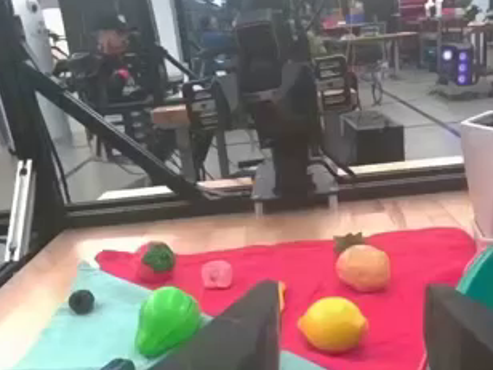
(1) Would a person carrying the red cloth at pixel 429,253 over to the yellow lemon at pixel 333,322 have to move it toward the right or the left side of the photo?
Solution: left
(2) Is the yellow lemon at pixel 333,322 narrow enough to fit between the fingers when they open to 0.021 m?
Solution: No.
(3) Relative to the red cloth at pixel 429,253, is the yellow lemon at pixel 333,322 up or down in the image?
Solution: down
